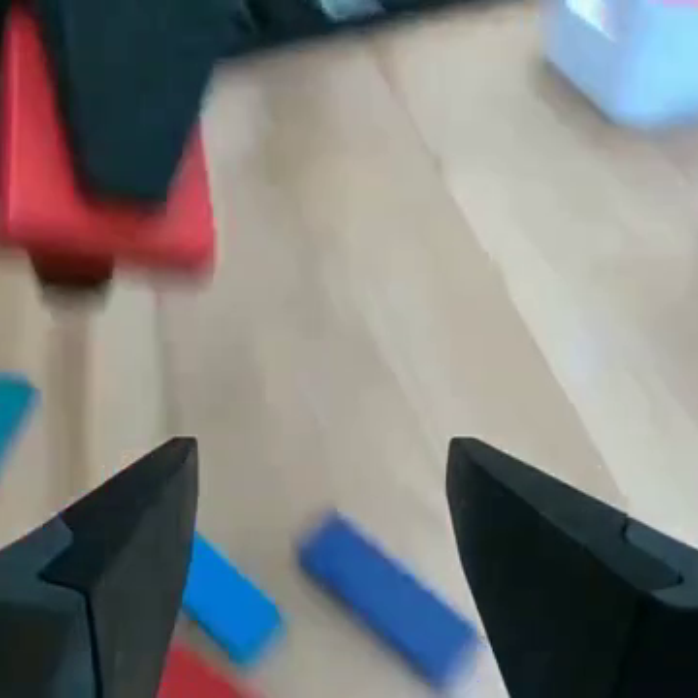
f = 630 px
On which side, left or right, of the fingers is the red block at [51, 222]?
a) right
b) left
b
